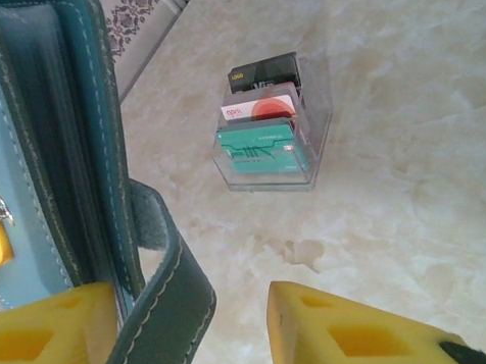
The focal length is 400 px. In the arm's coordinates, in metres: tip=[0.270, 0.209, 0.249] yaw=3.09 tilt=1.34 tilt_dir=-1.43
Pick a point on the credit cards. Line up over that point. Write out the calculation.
Credit cards: pixel (262, 110)
Where the gripper would land: (191, 301)
Gap right in the image ≈ -0.041 m, ignoring height (the point only appears right of the landing spot because of the viewpoint)
Gap up in the image ≈ 0.278 m
Image right, in the arm's axes = (cos(yaw), sin(yaw)) = (cos(3.09), sin(3.09)) = (-0.999, 0.052)
Image up, in the arm's axes = (-sin(yaw), cos(yaw)) = (-0.052, -0.999)
Move = gap right · image right + gap up · image up = -0.041 · (-0.999, 0.052) + 0.278 · (-0.052, -0.999) = (0.027, -0.280) m
Target = tip + move = (0.270, 0.209) + (0.027, -0.280) = (0.297, -0.071) m
Distance to move = √(0.027² + (-0.280)²) = 0.281 m
Lined up to begin with (within 0.02 m)? 0.281 ≥ 0.02, so no
